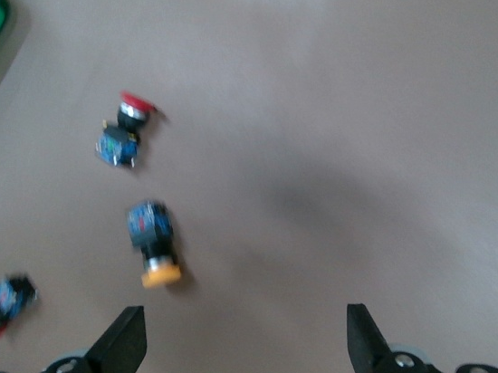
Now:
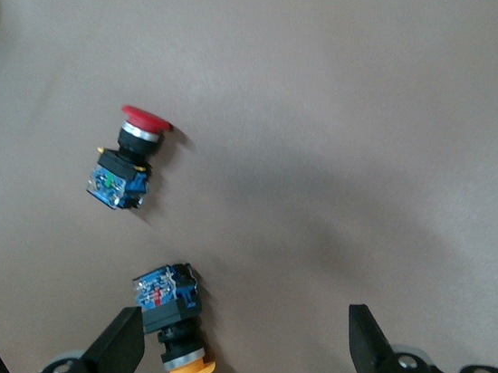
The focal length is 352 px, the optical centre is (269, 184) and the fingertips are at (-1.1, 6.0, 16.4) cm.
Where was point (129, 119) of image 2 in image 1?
[124, 100]
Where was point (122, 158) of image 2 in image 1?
[120, 130]
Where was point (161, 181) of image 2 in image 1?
[148, 149]
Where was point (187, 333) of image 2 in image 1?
[161, 248]
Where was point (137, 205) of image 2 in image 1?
[130, 165]
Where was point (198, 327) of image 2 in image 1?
[169, 244]
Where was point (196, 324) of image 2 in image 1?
[168, 243]
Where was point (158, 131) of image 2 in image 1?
[145, 111]
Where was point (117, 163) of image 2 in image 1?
[116, 133]
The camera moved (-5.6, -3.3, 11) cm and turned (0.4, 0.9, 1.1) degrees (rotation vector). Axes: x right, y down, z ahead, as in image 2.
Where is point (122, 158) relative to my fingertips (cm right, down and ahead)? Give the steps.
In image 1: (120, 130)
Lens distortion: small
Without the rotation = (120, 130) rotated by (-0.4, -0.9, -1.1) degrees = (113, 135)
Shift in y = 135 - 158 = -23 px
Pixels from centre = 135 - 184 = -49 px
Depth = (focal length · move down - pixels from centre · move ahead) / shift = (352 · (-3.3) - (-49) · 11) / (-23) = (-1161.6 - (-539)) / (-23) = -622.6 / (-23) = 27.1 cm
Right of the camera = (x - centre x) · depth / focal length = (122 - 269) · 27.1 / 352 = -11.3 cm
Down from the camera = (y - centre y) · depth / focal length = (158 - 184) · 27.1 / 352 = -2.0 cm
From the fingertips = (right, down, depth) - fingertips = (-11.3, -2.0, 27.1) - (-1.1, 6.0, 16.4) = (-10.2, -8.0, 10.7) cm
If I closed now, would that point be between the fingertips? no
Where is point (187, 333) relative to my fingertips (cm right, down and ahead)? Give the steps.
In image 1: (161, 248)
Lens distortion: small
Without the rotation = (161, 248) rotated by (-0.4, -0.9, -1.1) degrees = (156, 253)
Shift in y = 253 - 333 = -80 px
Pixels from centre = 253 - 184 = 69 px
Depth = (focal length · move down - pixels from centre · move ahead) / shift = (352 · (-3.3) - 69 · 11) / (-80) = (-1161.6 - 759) / (-80) = -1920.6 / (-80) = 24.0 cm
Right of the camera = (x - centre x) · depth / focal length = (187 - 269) · 24.0 / 352 = -5.6 cm
Down from the camera = (y - centre y) · depth / focal length = (333 - 184) · 24.0 / 352 = 10.2 cm
From the fingertips = (right, down, depth) - fingertips = (-5.6, 10.2, 24.0) - (-1.1, 6.0, 16.4) = (-4.5, 4.2, 7.6) cm
If I closed now, would that point be between the fingertips? no
